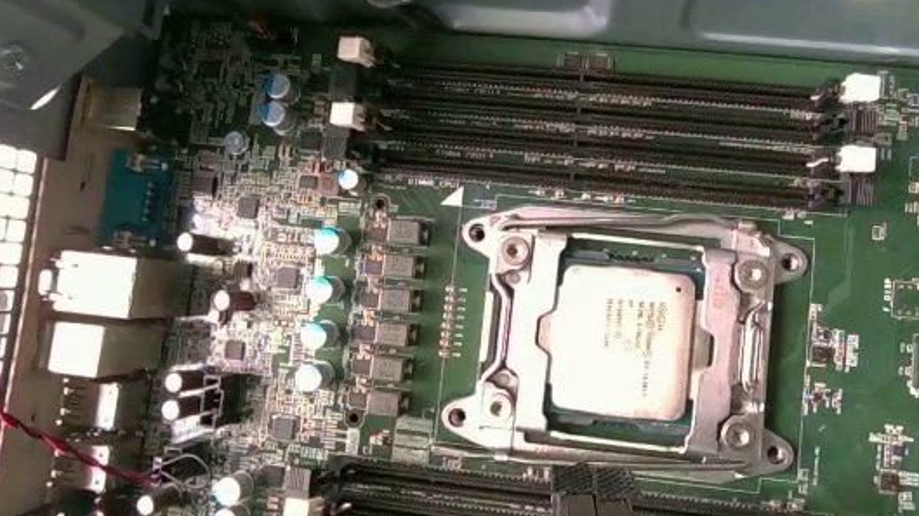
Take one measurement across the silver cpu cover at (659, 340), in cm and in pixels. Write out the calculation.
Real size ~ 8.2 cm
Opposite edges: (485, 329), (768, 348)
Apparent size = sqrt((768 - 485)**2 + (348 - 329)**2) = 284 px
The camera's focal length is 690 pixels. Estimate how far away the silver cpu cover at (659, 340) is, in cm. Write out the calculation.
Depth = focal length * real size / apparent size = 690 * 8.2 / 284 = 19.9 cm
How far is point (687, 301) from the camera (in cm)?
19.8
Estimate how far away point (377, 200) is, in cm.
21.5
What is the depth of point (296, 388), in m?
0.211
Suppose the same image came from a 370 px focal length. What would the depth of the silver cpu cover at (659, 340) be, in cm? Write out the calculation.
Depth = focal length * real size / apparent size = 370 * 8.2 / 284 = 10.7 cm
